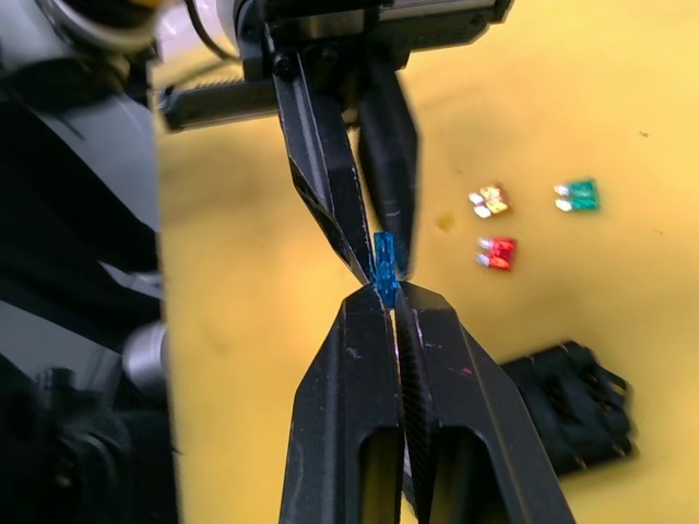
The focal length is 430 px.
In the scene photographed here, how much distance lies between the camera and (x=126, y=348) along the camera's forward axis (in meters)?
0.42

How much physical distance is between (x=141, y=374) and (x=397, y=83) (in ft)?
1.20

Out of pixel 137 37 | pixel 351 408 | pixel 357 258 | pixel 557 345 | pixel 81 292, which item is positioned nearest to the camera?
pixel 351 408

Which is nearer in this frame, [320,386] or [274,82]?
[320,386]

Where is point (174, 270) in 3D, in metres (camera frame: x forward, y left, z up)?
(0.285, 0.118, -0.002)

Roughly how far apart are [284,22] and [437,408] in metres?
0.11

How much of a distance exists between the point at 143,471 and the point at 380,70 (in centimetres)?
32.6

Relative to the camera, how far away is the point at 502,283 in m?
0.22

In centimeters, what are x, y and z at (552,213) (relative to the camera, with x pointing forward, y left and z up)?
(23.8, -11.2, 3.0)

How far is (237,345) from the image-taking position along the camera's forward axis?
9.63 inches

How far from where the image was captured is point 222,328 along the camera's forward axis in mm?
253

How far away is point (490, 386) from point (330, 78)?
0.10 meters

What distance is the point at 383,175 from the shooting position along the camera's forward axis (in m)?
0.12

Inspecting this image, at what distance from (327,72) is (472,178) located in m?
0.16

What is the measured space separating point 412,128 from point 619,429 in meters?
0.13

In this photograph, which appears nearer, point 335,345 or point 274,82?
point 335,345

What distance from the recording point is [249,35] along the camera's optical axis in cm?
13.4

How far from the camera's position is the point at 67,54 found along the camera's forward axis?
231 millimetres

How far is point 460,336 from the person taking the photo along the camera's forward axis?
0.07 m

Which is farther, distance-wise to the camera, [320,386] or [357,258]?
[357,258]

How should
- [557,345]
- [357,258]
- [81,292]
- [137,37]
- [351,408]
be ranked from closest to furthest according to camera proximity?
[351,408] → [357,258] → [557,345] → [137,37] → [81,292]

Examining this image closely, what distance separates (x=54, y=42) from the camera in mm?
226

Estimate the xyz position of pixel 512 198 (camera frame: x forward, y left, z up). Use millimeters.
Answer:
(248, -94, 40)
